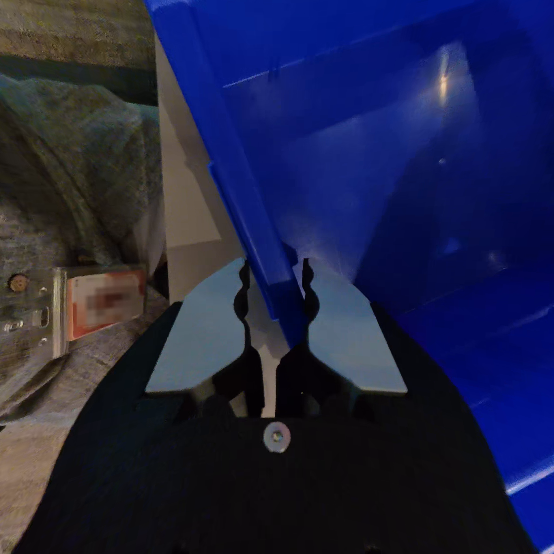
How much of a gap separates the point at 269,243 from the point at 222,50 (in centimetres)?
10.5

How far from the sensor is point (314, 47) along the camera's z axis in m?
0.138

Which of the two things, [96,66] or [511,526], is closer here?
[511,526]

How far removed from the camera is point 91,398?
61mm

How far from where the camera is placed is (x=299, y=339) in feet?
0.417

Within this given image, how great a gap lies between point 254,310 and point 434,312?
0.133m

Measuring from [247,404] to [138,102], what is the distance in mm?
978

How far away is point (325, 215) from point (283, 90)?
80 millimetres

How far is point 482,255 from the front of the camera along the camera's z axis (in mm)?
181

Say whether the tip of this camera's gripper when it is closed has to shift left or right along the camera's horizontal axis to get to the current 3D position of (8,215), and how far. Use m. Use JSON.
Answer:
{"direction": "left", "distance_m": 0.204}

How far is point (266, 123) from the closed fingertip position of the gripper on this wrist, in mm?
88

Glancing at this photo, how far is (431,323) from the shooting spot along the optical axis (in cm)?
16.6

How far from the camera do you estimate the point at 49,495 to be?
45 mm

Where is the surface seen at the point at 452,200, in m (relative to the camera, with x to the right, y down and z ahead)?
(0.129, -0.056, 0.171)

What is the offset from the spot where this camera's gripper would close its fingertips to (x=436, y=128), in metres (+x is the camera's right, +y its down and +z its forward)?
(0.112, -0.095, 0.018)

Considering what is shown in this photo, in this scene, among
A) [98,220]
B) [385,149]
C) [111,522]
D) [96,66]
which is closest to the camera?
[111,522]

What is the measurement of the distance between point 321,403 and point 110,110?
0.345 metres

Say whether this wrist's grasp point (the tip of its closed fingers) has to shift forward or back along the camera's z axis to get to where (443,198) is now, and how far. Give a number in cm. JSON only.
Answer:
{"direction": "forward", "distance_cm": 2.5}

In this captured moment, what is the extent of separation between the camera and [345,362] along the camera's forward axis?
70 mm

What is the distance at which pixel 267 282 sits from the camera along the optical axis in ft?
0.389

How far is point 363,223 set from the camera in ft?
0.539

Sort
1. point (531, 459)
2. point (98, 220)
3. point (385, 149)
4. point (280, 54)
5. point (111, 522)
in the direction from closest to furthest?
point (111, 522) → point (531, 459) → point (280, 54) → point (385, 149) → point (98, 220)

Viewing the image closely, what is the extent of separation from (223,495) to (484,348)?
0.165m

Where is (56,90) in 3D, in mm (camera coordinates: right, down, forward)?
(-227, -192, 239)

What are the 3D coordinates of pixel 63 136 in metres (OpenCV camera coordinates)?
(-0.217, -0.143, 0.236)

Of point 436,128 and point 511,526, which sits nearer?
point 511,526

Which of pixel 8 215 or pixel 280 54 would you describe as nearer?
pixel 280 54
